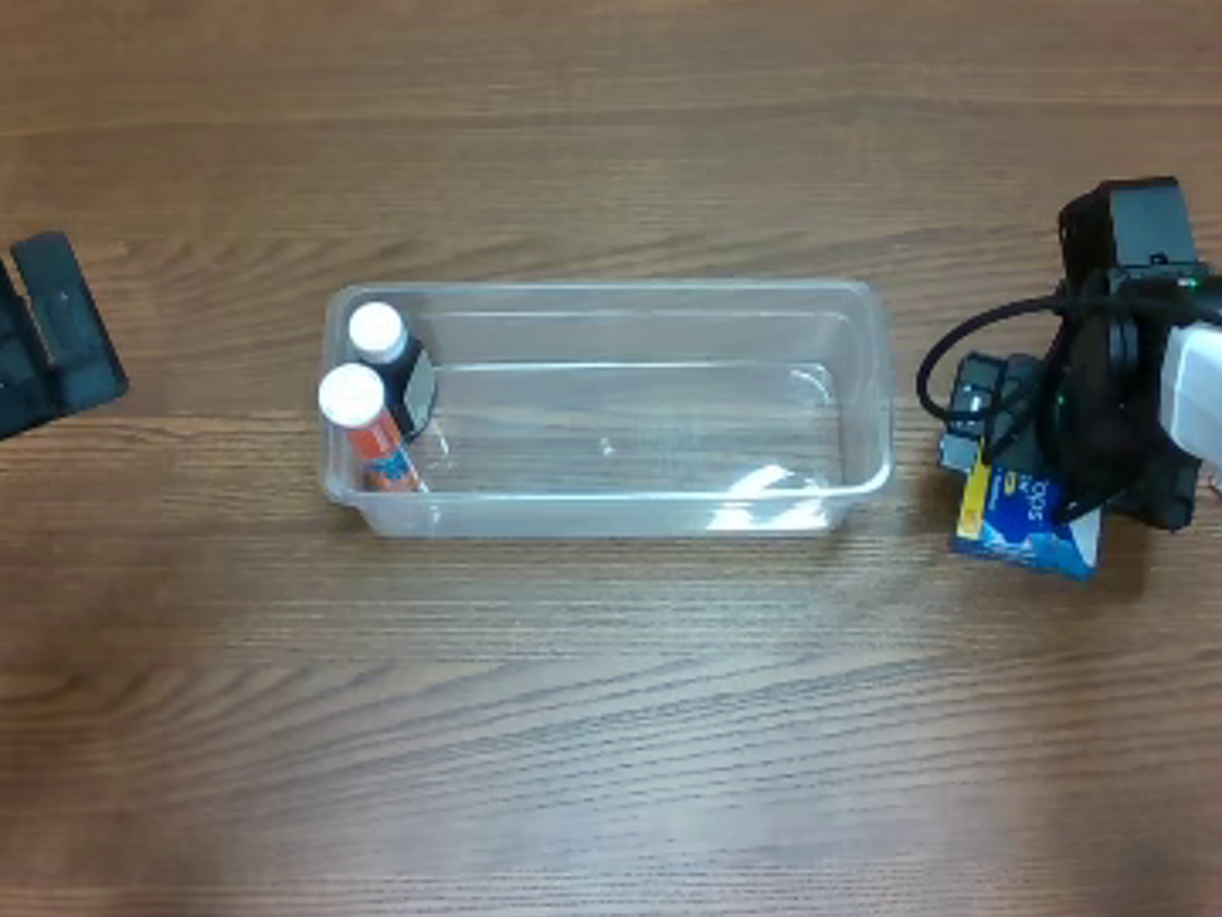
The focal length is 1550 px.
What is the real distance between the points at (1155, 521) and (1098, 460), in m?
0.083
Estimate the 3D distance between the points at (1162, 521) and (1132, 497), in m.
0.032
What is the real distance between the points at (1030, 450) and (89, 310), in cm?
50.0
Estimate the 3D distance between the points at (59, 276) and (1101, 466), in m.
0.520
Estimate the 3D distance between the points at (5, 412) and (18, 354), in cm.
2.2
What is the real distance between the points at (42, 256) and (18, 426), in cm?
6.9
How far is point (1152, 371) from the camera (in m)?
0.666
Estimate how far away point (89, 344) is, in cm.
58.5
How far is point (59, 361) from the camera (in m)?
0.586
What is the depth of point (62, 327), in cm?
58.5
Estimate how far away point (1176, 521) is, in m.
0.855
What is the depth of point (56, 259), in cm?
59.0
